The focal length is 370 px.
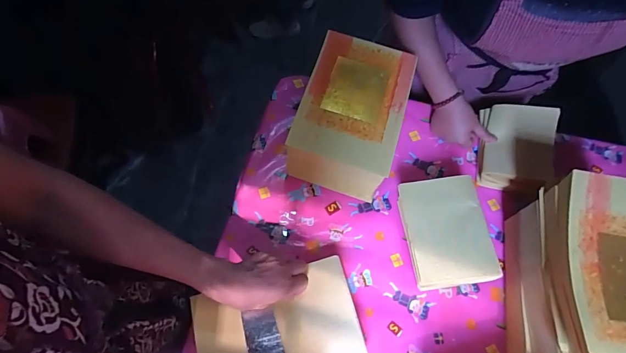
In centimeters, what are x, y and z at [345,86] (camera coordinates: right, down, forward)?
(5.3, -14.6, 59.1)

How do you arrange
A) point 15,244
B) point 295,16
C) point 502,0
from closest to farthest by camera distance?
1. point 15,244
2. point 502,0
3. point 295,16

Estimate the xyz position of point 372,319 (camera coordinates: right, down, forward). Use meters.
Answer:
(0.095, 0.228, 0.584)

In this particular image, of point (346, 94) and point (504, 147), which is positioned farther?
point (504, 147)

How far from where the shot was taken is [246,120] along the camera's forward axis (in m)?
1.448

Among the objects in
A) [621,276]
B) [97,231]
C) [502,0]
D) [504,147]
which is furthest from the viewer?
[504,147]

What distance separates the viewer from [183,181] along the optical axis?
4.987 ft

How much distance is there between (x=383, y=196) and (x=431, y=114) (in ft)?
0.618

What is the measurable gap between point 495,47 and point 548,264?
0.330 metres

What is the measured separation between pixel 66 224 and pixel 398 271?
0.473 meters

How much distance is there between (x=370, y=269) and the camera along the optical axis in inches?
24.09

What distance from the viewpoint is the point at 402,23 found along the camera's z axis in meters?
0.613

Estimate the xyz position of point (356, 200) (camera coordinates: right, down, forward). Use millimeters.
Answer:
(79, 43, 660)

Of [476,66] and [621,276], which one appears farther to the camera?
[476,66]

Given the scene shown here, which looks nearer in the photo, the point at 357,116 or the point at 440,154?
the point at 357,116

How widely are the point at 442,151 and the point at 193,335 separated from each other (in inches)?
21.10

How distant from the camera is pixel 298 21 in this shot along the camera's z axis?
1.825m

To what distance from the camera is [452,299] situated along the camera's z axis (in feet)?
1.965

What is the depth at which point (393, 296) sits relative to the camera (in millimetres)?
598

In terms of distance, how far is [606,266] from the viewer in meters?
0.444

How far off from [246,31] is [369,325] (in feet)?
5.013

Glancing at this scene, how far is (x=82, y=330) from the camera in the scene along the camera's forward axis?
27.8 centimetres

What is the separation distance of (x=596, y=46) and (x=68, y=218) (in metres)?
0.714
